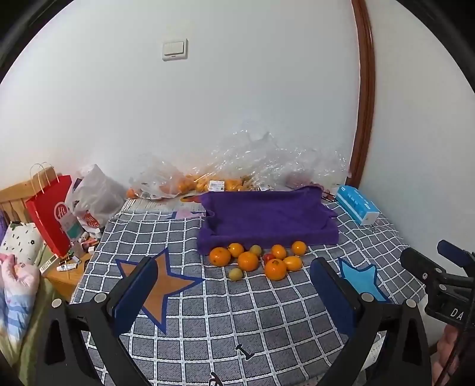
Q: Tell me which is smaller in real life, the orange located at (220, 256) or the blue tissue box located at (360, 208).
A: The orange.
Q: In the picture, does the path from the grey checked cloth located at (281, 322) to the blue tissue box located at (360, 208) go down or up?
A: Up.
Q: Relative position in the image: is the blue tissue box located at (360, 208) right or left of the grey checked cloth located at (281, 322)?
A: Right.
